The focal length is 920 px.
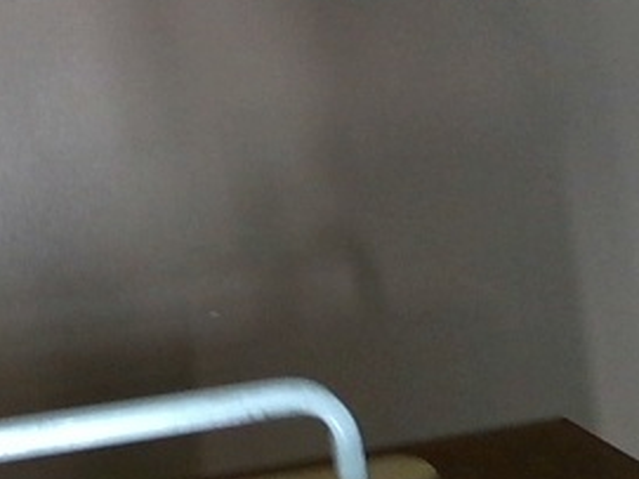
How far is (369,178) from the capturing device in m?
0.40

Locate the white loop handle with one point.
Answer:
[69, 435]

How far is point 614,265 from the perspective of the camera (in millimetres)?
427

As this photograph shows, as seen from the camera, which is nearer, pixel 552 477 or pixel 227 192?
pixel 552 477

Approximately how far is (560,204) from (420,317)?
0.08m

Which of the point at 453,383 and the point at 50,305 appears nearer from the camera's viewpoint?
the point at 50,305

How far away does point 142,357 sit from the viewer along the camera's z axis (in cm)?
39.3

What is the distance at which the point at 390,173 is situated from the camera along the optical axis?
0.40 metres

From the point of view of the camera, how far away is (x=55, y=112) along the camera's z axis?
1.214ft

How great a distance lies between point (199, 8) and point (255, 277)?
0.12 meters

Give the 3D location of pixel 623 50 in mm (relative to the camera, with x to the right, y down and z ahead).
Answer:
(131, -83, 414)

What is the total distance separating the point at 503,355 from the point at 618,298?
0.189 ft

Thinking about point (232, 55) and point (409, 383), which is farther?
point (409, 383)

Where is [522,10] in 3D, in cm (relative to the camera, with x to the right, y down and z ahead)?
(8.7, -9.9, 40.2)

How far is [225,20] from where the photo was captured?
14.89 inches

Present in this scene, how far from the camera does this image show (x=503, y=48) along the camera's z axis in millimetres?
403

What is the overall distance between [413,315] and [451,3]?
0.445 ft

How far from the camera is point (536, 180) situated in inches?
16.33
